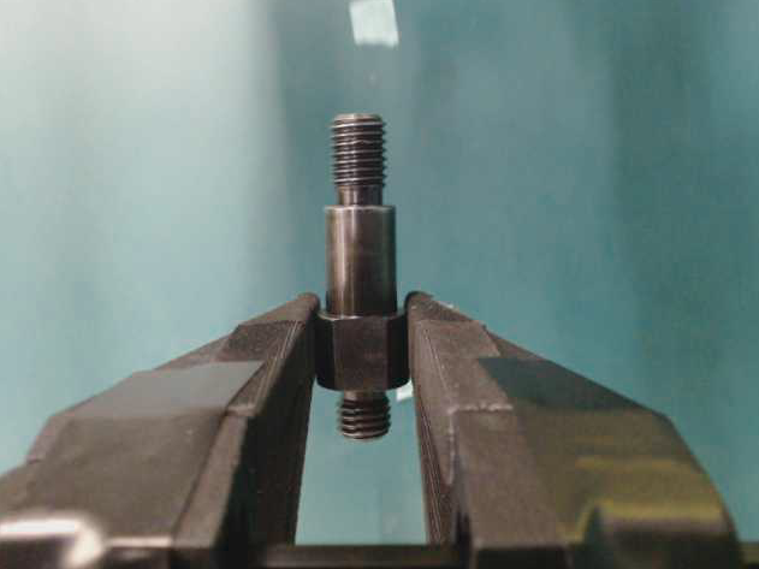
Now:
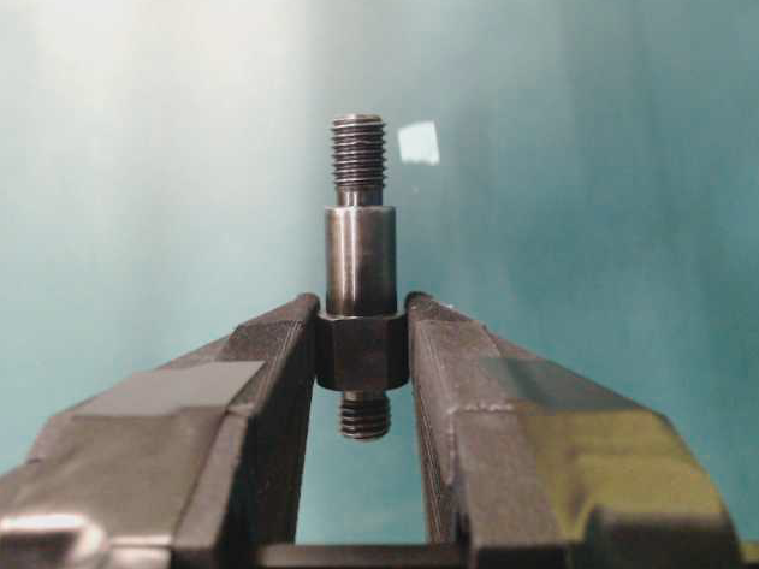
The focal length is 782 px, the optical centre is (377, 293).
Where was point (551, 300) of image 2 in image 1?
[541, 240]
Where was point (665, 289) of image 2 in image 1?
[660, 226]
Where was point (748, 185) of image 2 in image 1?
[751, 110]
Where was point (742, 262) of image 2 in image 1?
[741, 195]
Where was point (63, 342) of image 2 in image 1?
[31, 300]
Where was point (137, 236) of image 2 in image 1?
[99, 182]
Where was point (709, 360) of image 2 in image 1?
[702, 300]
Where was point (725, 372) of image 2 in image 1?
[719, 312]
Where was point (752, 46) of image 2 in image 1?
out of view
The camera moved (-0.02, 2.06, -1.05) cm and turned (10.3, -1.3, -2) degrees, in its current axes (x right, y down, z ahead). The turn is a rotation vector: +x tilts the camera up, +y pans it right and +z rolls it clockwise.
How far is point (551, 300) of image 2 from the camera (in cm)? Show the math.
Match in image 1: (541, 240)
Lens distortion: small
Without the rotation = (541, 240) rotated by (-10.3, 1.3, 2) degrees = (560, 387)
Shift in y = 387 - 300 = 87 px
Pixels from centre = 387 - 293 = 94 px
Depth = (focal length · move down - pixels from centre · move ahead) / shift = (782 · 2.06 - 94 · (-1.05)) / 87 = (1610.92 - (-98.7)) / 87 = 1709.62 / 87 = 19.7 cm
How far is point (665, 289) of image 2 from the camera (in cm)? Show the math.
Match in image 1: (660, 226)
Lens distortion: small
Without the rotation = (660, 226) rotated by (-10.3, 1.3, 2) degrees = (681, 377)
Shift in y = 377 - 289 = 88 px
Pixels from centre = 377 - 293 = 84 px
Depth = (focal length · move down - pixels from centre · move ahead) / shift = (782 · 2.06 - 84 · (-1.05)) / 88 = (1610.92 - (-88.2)) / 88 = 1699.12 / 88 = 19.3 cm
